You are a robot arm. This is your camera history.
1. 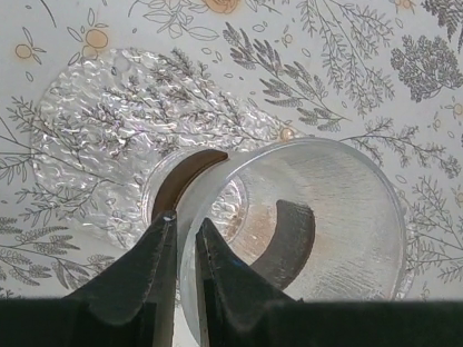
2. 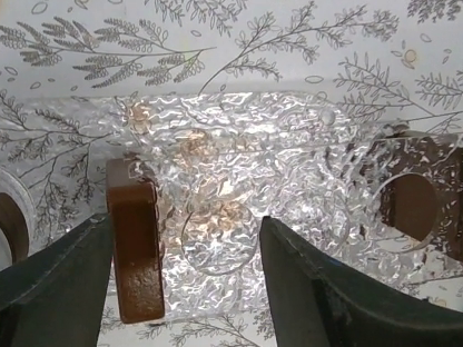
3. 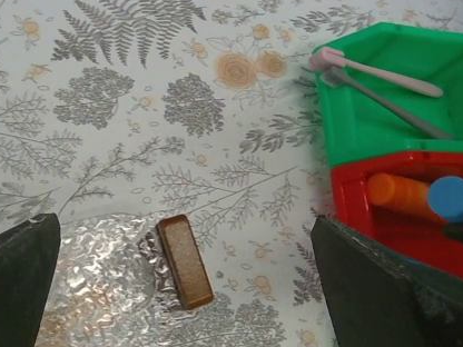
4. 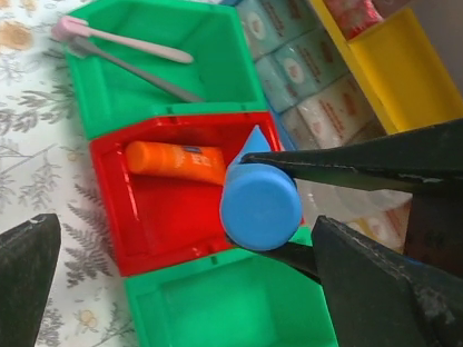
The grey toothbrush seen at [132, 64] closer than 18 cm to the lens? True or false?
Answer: false
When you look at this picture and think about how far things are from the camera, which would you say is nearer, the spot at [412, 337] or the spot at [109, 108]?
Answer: That's the spot at [412, 337].
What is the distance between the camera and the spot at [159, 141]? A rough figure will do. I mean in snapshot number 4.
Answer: Close to 39 cm.
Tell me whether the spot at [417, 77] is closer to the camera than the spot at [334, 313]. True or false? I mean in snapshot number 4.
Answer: false
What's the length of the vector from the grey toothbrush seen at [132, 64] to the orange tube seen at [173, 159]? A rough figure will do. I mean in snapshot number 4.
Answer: That's roughly 10 cm.
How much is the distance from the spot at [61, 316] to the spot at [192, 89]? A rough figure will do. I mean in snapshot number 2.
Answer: Roughly 18 cm.
